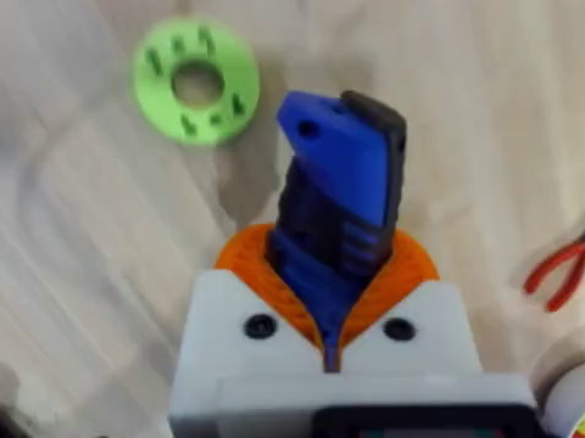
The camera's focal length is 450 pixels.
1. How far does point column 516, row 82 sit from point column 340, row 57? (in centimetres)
16.9 cm.
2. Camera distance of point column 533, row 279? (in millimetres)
468 mm.
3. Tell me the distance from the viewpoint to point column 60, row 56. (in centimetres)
32.0 cm.
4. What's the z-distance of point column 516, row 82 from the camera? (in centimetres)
39.2 cm.
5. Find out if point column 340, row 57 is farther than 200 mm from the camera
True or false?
True.
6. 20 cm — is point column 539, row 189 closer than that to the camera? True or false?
False.
